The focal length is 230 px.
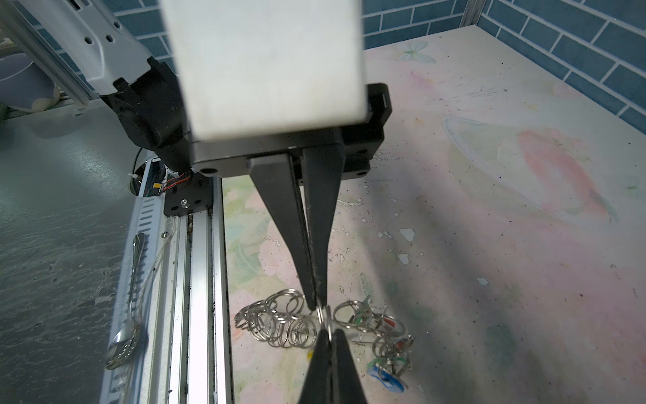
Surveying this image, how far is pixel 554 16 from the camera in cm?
48.5

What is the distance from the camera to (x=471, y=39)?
0.583 metres

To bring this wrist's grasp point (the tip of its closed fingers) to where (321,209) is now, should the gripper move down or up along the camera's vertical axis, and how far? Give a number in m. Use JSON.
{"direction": "up", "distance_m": 0.051}

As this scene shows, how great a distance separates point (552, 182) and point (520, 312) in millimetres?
214

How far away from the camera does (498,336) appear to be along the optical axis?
247mm

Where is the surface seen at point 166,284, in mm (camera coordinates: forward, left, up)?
(298, 212, -90)

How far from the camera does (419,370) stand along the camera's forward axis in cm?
23.5

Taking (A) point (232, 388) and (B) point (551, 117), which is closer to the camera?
(A) point (232, 388)

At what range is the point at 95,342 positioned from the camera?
265mm

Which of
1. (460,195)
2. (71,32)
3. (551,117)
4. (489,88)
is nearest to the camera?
(71,32)

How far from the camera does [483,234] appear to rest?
1.015 feet

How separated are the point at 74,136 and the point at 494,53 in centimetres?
94.2

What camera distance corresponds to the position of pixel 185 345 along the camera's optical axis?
0.866ft

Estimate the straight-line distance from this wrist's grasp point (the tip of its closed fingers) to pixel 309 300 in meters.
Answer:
0.021

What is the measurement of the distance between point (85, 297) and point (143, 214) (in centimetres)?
12.0

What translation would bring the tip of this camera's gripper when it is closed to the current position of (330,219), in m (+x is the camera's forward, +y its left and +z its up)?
(0.014, -0.002, 0.047)

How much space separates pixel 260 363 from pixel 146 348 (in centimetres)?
13.5

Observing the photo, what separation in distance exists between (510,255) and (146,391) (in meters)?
0.448

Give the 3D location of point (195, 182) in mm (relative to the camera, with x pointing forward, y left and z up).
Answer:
(369, 216, 43)

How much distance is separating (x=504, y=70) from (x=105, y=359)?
819 millimetres

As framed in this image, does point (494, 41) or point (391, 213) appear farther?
point (494, 41)

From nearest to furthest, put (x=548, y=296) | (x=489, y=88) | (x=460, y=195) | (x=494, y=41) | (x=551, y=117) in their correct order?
(x=548, y=296)
(x=460, y=195)
(x=551, y=117)
(x=489, y=88)
(x=494, y=41)

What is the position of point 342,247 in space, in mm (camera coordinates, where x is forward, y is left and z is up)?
(310, -19, -47)

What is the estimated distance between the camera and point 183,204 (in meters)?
0.345

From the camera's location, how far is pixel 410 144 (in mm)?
404

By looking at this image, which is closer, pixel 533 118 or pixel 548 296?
pixel 548 296

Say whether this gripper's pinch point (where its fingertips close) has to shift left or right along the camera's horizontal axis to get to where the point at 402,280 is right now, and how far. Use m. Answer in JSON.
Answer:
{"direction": "right", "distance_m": 0.092}
